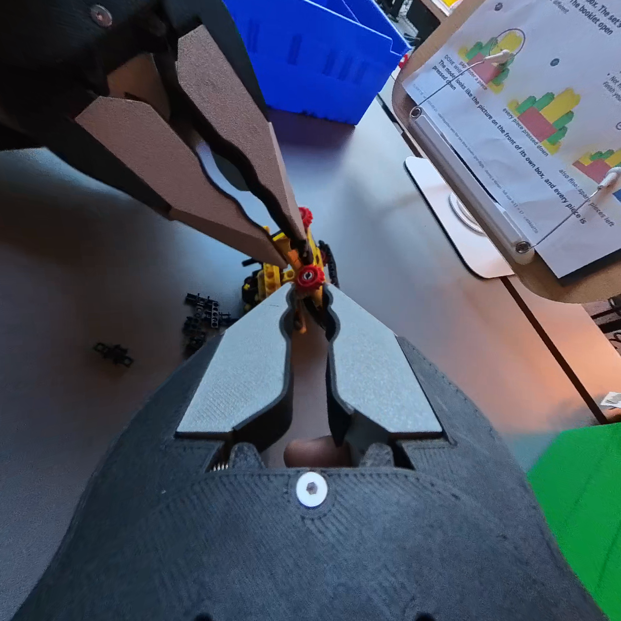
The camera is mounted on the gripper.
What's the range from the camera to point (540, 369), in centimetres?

Roughly 30.6 cm

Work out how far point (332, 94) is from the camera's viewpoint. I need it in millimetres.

Roughly 332 mm

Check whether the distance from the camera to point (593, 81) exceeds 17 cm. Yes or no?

Yes

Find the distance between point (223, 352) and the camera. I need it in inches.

Roughly 3.4 in

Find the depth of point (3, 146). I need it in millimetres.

Roughly 152 mm

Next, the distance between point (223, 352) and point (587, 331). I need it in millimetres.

Roughly 541 mm

